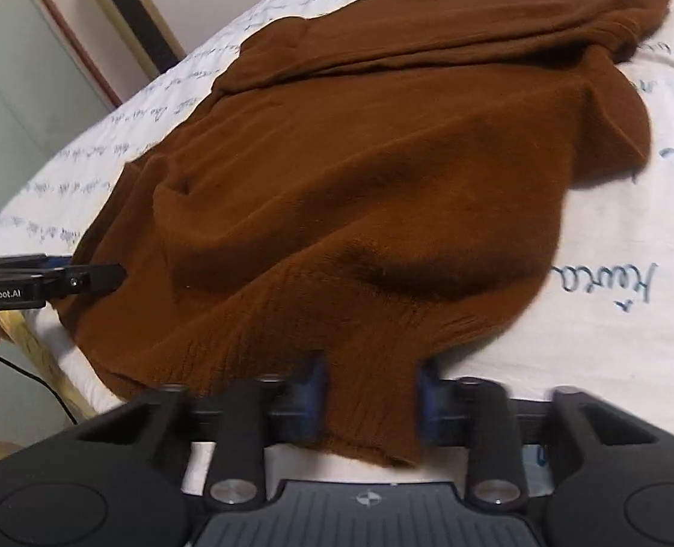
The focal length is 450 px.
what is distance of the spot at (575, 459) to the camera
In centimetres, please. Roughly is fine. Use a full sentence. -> The camera depth at the spot at (575, 459) is 6 centimetres.
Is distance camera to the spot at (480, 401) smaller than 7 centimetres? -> Nope.
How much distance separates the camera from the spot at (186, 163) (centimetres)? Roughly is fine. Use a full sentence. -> The camera depth at the spot at (186, 163) is 34 centimetres.
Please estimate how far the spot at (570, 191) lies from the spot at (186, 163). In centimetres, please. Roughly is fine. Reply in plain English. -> Straight-line distance, the spot at (570, 191) to the spot at (186, 163): 28 centimetres.
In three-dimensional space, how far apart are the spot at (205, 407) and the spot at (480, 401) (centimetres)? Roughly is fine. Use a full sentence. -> The vector from the spot at (205, 407) to the spot at (480, 401) has a length of 6 centimetres.
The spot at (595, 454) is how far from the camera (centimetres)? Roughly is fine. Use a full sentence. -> The distance between the lens and the spot at (595, 454) is 6 centimetres.
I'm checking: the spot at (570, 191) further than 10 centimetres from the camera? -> Yep.
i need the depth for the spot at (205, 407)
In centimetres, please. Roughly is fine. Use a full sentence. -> The z-distance from the camera to the spot at (205, 407) is 9 centimetres.
